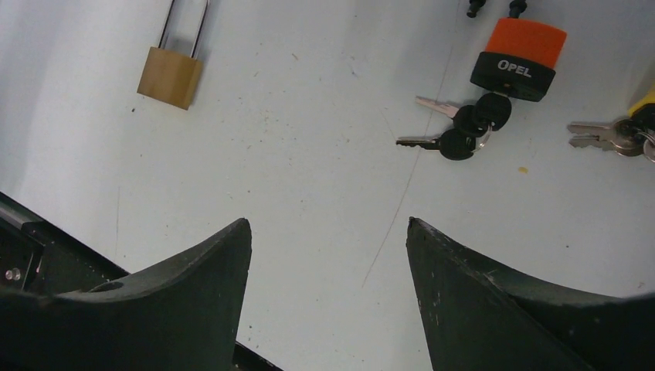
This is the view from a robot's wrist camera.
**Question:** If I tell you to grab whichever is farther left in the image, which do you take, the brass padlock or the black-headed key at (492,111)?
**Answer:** The brass padlock

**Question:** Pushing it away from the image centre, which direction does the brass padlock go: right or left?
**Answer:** Left

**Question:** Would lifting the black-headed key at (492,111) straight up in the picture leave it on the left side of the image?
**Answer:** No

